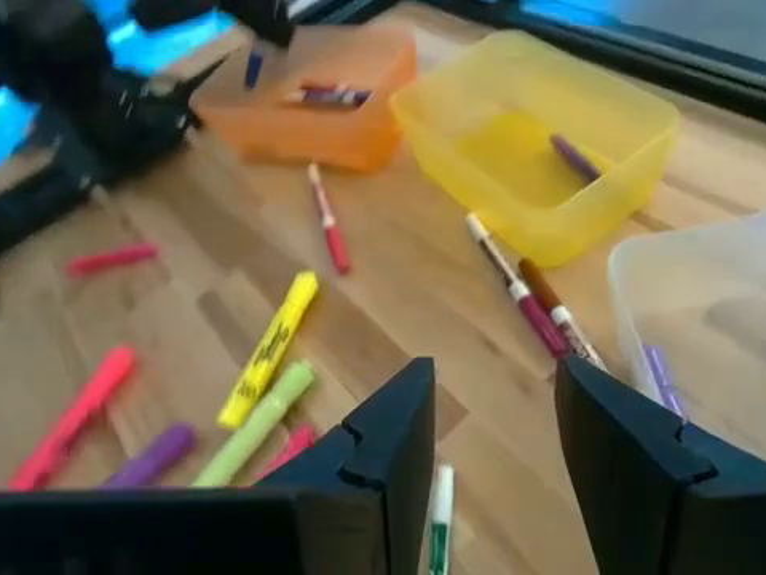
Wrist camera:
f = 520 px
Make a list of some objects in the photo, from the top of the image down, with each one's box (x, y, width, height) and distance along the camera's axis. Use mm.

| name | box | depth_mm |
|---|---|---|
| orange plastic container | [192, 24, 225, 147] | 444 |
| yellow plastic container | [391, 32, 287, 233] | 458 |
| purple marker | [551, 134, 51, 50] | 406 |
| red marker | [308, 163, 41, 112] | 399 |
| pink marker | [466, 214, 104, 145] | 314 |
| red marker | [67, 243, 91, 35] | 450 |
| brown marker | [519, 259, 89, 112] | 342 |
| yellow highlighter | [219, 272, 100, 158] | 333 |
| purple marker | [643, 345, 43, 75] | 284 |
| red marker | [10, 347, 126, 145] | 367 |
| green marker | [193, 361, 121, 126] | 328 |
| purple marker | [102, 423, 94, 66] | 319 |
| green marker | [429, 465, 26, 110] | 268 |

